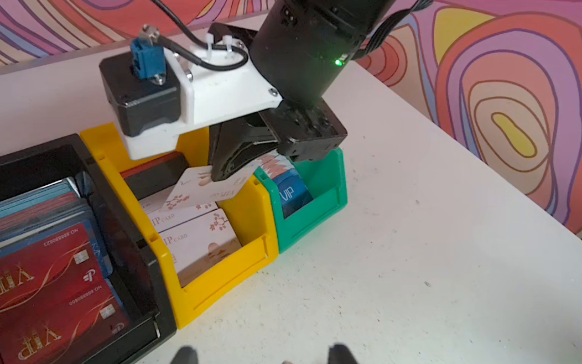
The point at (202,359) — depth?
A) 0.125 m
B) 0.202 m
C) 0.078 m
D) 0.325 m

D

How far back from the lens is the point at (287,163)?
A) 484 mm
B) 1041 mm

A

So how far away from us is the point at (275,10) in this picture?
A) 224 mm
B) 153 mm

A

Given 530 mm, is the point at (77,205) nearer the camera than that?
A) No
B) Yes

B

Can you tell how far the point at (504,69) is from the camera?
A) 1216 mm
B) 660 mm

B

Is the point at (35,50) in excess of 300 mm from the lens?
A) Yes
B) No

A

